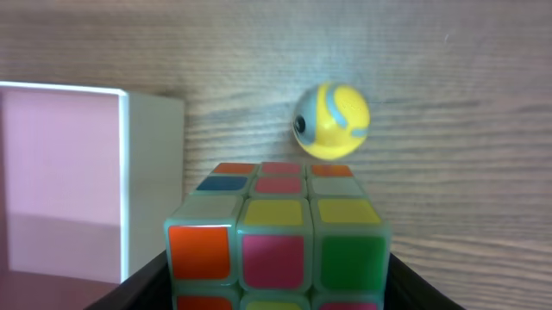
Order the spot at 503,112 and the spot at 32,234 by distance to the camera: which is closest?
the spot at 503,112
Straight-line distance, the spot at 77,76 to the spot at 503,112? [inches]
15.1 inches
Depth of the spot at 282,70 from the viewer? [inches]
9.7 inches
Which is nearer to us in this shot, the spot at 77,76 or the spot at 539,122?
the spot at 539,122
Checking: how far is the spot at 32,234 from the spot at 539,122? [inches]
19.3 inches
